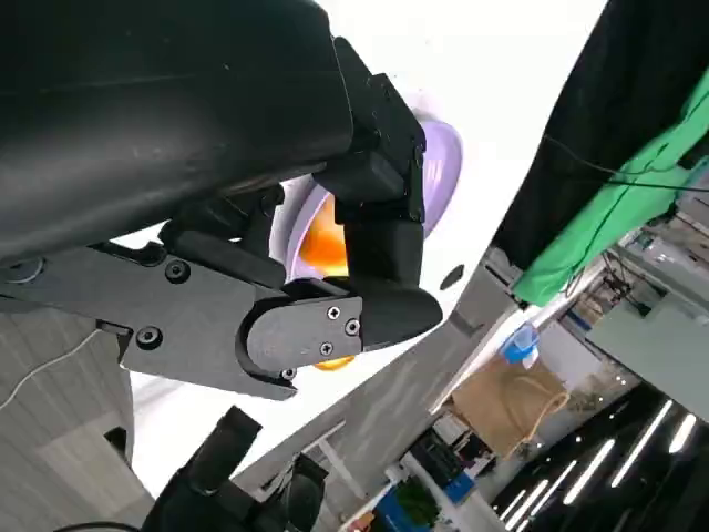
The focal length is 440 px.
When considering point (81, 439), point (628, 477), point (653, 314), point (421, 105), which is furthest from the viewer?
point (628, 477)

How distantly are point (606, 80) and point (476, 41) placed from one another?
0.431 meters

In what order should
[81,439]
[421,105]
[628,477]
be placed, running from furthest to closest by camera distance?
[628,477] → [81,439] → [421,105]

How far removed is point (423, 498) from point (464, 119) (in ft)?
19.868

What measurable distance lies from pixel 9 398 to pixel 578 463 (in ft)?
18.906

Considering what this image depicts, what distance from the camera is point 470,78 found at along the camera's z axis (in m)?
0.368

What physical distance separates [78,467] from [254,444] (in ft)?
4.396

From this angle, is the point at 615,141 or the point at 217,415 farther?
the point at 615,141

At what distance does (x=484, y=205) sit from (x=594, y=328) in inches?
31.21

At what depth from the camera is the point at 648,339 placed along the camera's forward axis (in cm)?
116.5

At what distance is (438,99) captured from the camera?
35.8 cm

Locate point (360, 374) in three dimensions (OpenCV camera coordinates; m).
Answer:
(0.000, 0.178, 0.729)

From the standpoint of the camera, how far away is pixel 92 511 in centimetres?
181.7

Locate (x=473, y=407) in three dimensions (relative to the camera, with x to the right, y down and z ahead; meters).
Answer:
(0.343, 0.425, 1.320)

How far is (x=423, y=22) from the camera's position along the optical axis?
0.289 m

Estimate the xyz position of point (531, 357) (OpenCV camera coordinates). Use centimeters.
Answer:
(51.1, 27.0, 130.3)

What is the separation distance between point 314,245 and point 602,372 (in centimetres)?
627.6

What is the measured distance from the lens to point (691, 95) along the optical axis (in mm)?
579

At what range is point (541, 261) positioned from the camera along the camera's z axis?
0.851 metres

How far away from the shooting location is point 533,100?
47.7cm

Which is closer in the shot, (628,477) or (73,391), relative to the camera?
(73,391)

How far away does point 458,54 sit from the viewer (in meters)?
0.336

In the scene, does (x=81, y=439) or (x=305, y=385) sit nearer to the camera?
(x=305, y=385)
